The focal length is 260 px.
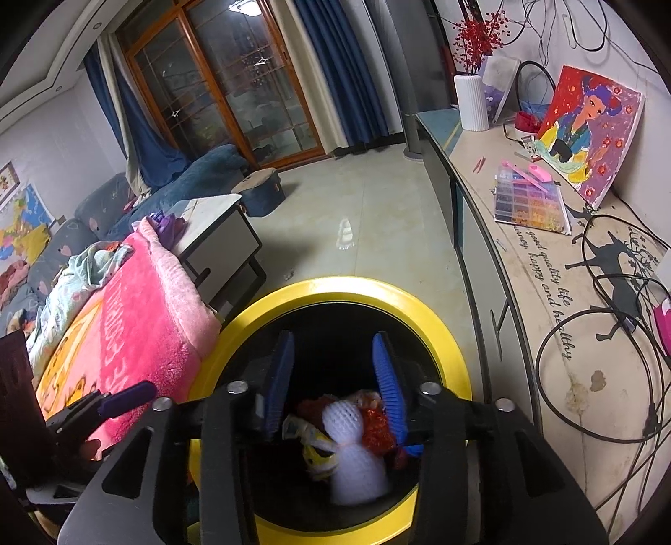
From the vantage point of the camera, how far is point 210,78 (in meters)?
1.68

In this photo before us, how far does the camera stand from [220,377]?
257mm

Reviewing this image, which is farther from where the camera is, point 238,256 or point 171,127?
point 171,127

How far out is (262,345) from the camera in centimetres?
29.8

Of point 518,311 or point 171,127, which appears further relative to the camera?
point 171,127

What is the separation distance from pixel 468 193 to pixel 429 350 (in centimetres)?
38.6

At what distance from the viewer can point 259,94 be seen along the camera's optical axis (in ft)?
6.24

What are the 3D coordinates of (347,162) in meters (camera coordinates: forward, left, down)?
(1.903, -0.109, -0.898)

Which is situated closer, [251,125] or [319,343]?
[319,343]

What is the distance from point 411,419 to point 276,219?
1.62 m

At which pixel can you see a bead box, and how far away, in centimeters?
(531, 203), 33.2 centimeters

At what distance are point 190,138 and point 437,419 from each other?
121.96 inches

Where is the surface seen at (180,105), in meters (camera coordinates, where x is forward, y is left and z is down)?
(1.910, 1.617, -1.800)

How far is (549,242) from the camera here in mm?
294

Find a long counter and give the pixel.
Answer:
(558, 336)

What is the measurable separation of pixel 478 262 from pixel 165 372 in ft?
1.88

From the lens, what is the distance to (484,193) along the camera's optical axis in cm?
42.8

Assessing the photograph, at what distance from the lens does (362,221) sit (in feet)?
4.18

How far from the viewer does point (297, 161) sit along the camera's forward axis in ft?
7.29

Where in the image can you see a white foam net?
(352, 453)

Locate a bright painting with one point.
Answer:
(587,130)
